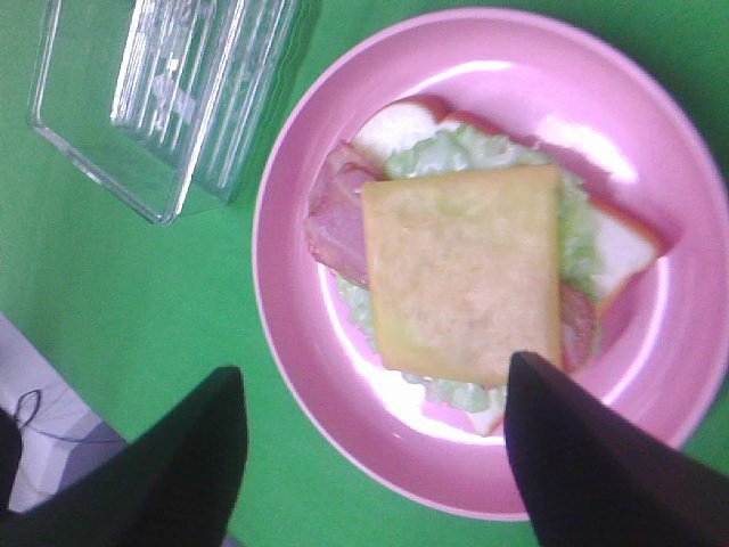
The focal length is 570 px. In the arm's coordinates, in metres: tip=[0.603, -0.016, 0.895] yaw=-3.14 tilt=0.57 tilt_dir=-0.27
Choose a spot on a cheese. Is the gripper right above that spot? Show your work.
Cheese: at (464, 255)
Spot straight below the gripper: (520, 279)
Offset right in the image ~ -0.024 m
Offset up in the image ~ 0.007 m
Image right, in the arm's axes = (cos(yaw), sin(yaw)) = (cos(-3.14), sin(-3.14)) = (-1.000, -0.002)
Image up, in the arm's axes = (-sin(yaw), cos(yaw)) = (0.002, -1.000)
Move = offset right * image right + offset up * image up = -0.024 * (-1.000, -0.002) + 0.007 * (0.002, -1.000) = (0.024, -0.007) m
Goal = tip + move = (0.603, -0.016) + (0.024, -0.007) = (0.627, -0.023) m
Length of the move = sqrt(0.024**2 + (-0.007)**2) = 0.025 m
Lined up (within 0.02 m)? 0.025 >= 0.02, so no
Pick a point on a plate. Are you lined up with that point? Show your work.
Plate: at (525, 71)
Spot straight below the gripper: (520, 279)
Offset right in the image ~ -0.012 m
Offset up in the image ~ 0.079 m
Image right, in the arm's axes = (cos(yaw), sin(yaw)) = (cos(-3.14), sin(-3.14)) = (-1.000, -0.002)
Image up, in the arm's axes = (-sin(yaw), cos(yaw)) = (0.002, -1.000)
Move = offset right * image right + offset up * image up = -0.012 * (-1.000, -0.002) + 0.079 * (0.002, -1.000) = (0.012, -0.079) m
Goal = tip + move = (0.603, -0.016) + (0.012, -0.079) = (0.615, -0.095) m
Length of the move = sqrt(0.012**2 + (-0.079)**2) = 0.080 m
Lined up (within 0.02 m)? 0.080 >= 0.02, so no
